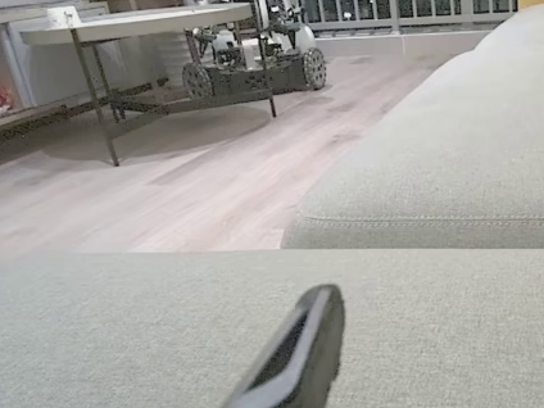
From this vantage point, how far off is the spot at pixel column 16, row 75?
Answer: 101.0in.
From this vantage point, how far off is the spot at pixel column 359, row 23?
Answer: 151.6in.
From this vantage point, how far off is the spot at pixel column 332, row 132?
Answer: 89.5in.
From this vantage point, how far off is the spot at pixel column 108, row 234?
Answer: 69.3in.
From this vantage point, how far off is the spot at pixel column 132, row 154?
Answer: 94.8in.
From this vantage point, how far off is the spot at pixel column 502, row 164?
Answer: 27.1in.
